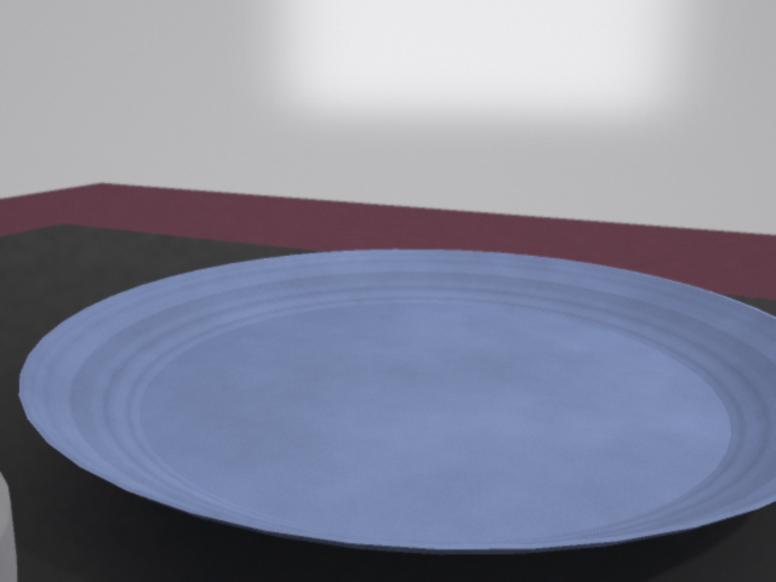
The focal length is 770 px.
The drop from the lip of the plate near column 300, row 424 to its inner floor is 2 cm.
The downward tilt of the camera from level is 15°.
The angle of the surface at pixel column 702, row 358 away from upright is 62°.
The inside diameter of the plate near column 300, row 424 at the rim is 26 cm.
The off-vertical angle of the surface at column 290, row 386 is 90°.
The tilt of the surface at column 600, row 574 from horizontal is 0°.
